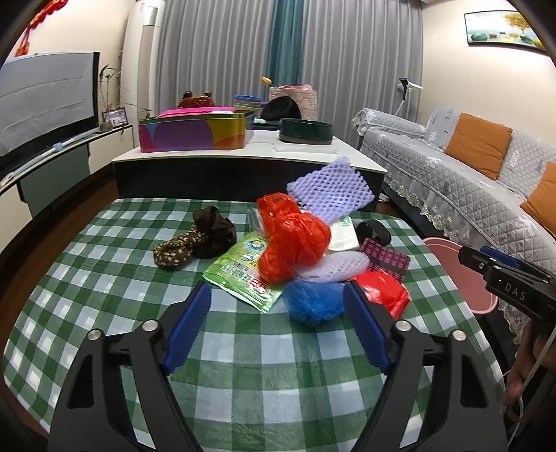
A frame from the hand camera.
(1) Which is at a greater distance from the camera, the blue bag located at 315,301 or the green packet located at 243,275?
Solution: green packet
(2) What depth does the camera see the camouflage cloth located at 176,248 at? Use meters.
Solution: 0.254
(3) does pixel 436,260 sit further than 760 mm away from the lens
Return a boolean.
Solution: False
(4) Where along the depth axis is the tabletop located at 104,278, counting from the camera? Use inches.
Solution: 8.6
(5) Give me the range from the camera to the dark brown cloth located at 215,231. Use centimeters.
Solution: 27.2
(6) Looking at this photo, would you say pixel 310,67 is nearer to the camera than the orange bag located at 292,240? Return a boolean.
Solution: False
